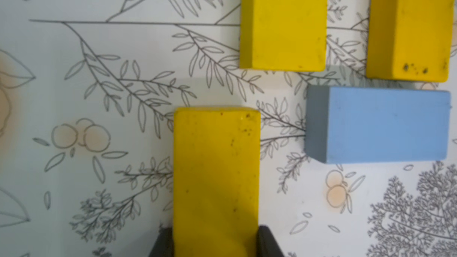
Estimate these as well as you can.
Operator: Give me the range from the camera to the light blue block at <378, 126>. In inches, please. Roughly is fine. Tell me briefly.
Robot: Depth: 4 inches.
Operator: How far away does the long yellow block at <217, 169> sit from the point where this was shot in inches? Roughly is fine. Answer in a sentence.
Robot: It's about 3 inches away.
